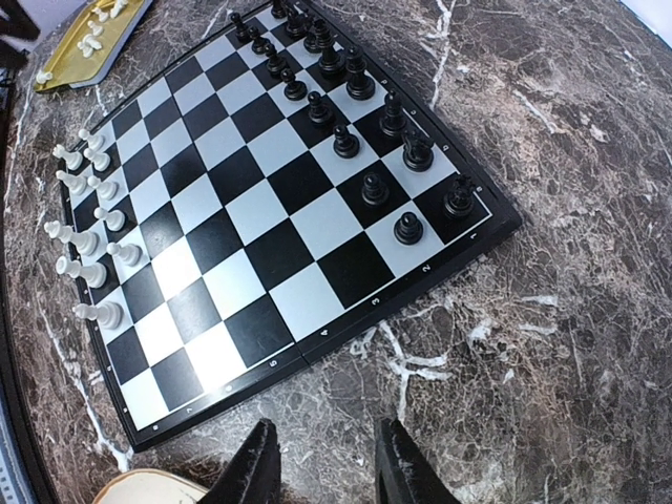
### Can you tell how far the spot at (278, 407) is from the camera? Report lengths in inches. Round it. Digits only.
8

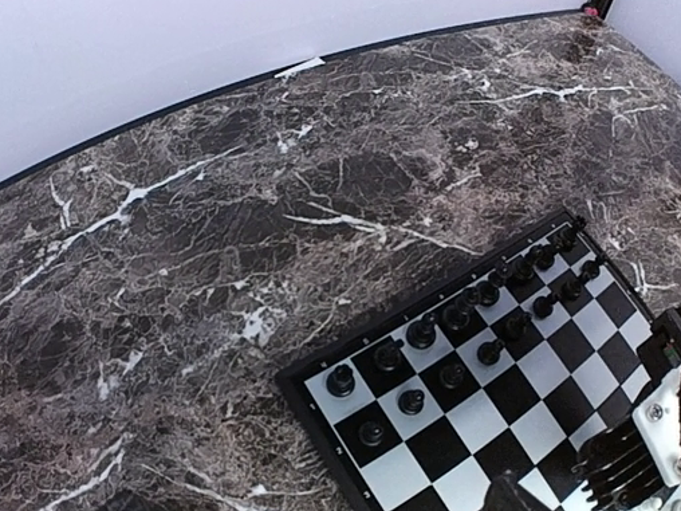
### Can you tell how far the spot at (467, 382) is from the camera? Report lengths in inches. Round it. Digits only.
11

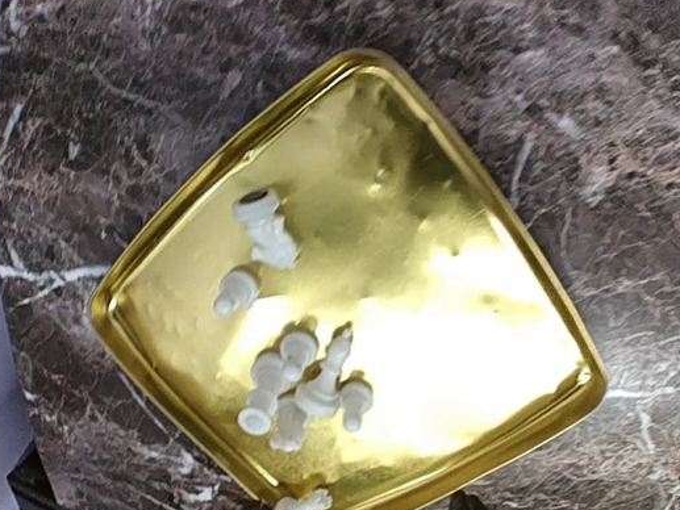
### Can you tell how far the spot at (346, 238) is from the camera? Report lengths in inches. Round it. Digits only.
7

